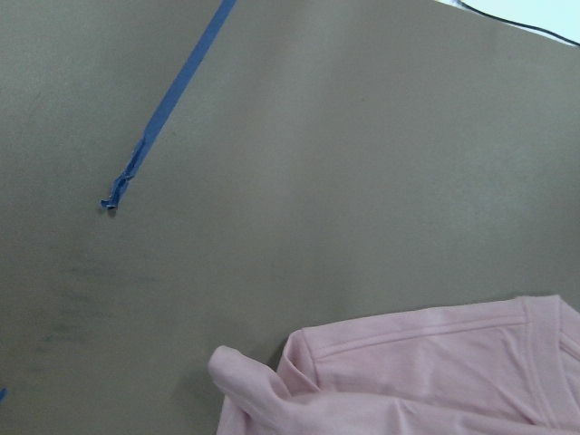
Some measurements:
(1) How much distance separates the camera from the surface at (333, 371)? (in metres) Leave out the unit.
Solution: 0.23
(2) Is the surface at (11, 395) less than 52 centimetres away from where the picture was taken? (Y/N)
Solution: Y
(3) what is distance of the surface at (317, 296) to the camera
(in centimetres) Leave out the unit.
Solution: 24
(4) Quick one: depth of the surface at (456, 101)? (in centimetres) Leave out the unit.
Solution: 30
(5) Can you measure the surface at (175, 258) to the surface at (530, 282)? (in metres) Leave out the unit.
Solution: 0.21
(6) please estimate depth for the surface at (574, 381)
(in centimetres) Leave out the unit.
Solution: 23
